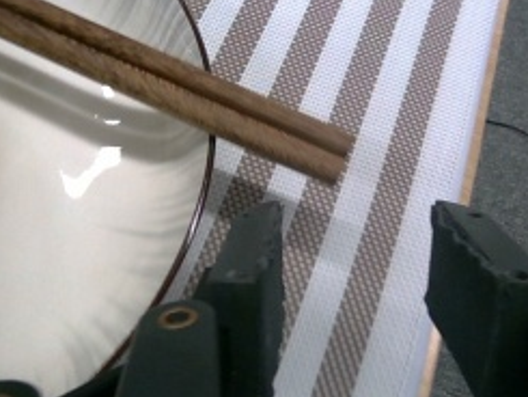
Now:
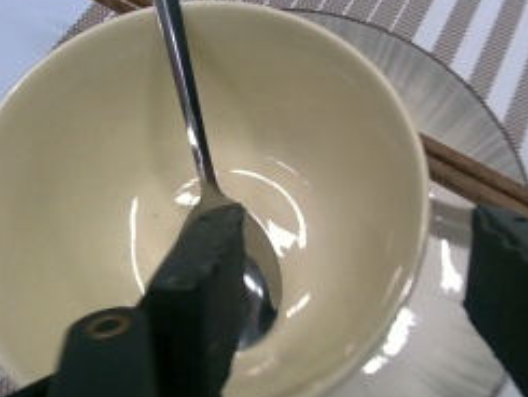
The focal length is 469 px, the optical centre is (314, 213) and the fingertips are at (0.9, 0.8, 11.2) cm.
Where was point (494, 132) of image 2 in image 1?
[169, 1]
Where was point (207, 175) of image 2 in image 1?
out of view
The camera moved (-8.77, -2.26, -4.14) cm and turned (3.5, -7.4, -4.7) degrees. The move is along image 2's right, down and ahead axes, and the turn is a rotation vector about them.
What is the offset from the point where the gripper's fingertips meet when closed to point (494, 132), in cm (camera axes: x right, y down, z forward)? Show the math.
Match in image 1: (169, 1)
Lens distortion: small
With the camera's turn undone = (169, 1) rotated by (-3.5, 7.4, 4.7) degrees = (251, 32)
Disparity in x = 251 - 494 = -243 px
Pixels from centre = 251 - 314 = -63 px
Depth = (focal length * move right - pixels from centre * move ahead) / disparity = (469 * (-8.77) - (-63) * (-4.14)) / (-243) = (-4113.13 - 260.82) / (-243) = -4373.95 / (-243) = 18.0 cm
Right of the camera = (x - centre x) * depth / focal length = (494 - 314) * 18.0 / 469 = 6.9 cm
Down from the camera = (y - centre y) * depth / focal length = (132 - 213) * 18.0 / 469 = -3.1 cm
From the fingertips = (right, down, depth) - fingertips = (6.9, -3.1, 18.0) - (0.9, 0.8, 11.2) = (6.0, -3.9, 6.8) cm
Would the fingertips close on that exact spot? no
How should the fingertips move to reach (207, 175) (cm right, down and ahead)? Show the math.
Match in image 1: out of view, so can't triangulate
Depth by eye: about 15.1 cm
Right of the camera = (x - centre x) * depth / focal length = (207 - 314) * 15.1 / 469 = -3.4 cm
Down from the camera = (y - centre y) * depth / focal length = (175 - 213) * 15.1 / 469 = -1.2 cm
From the fingertips = (right, down, depth) - fingertips = (-3.4, -1.2, 15.1) - (0.9, 0.8, 11.2) = (-4.3, -2.0, 3.9) cm
Would the fingertips close on that exact spot? no
